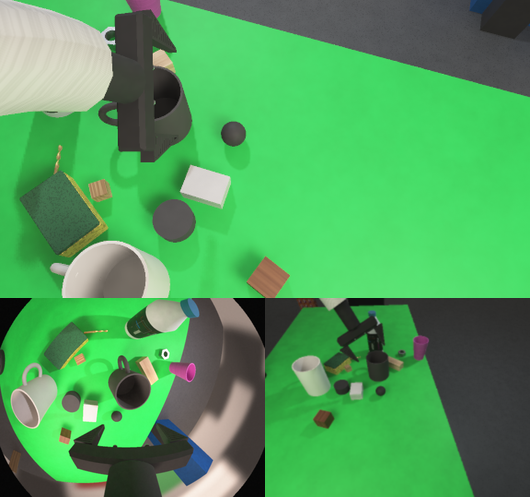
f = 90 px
Quick one: how much further out is the surface at (172, 420) than the ball located at (116, 416)? 175.2 centimeters
Can you tell how far the bottle located at (160, 318) is from the camera? 8.8 centimeters
Compute the norm of the vector from the mug located at (129, 387) to the surface at (91, 424). 18.1 centimeters
How far is the sponge located at (65, 345) from me, looking through this camera? 12.1 centimeters
the block located at (90, 410) vs the mug located at (129, 387), which is further away The mug
Distance between the cube located at (79, 359) and the surface at (172, 420) please 227.0 centimeters
quick q: the surface at (91, 424) farther from cam than the cap located at (71, 401)? Yes
